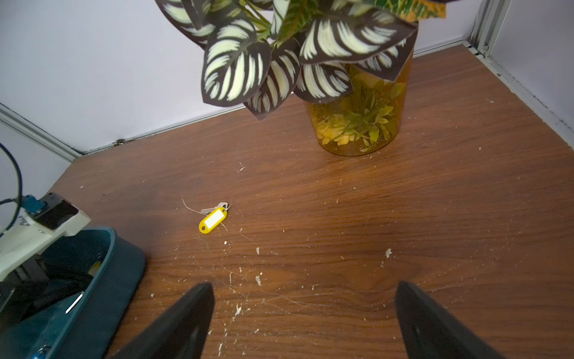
Query: Camera-to-amber translucent pot at pixel (357, 124) range in inches? Just the number.
Result: 10.8
Query: sideways + vertical offset from gripper axis to the amber translucent pot at pixel (357, 124)
Report lengths in inches.
Result: 3.0 right; 1.2 up
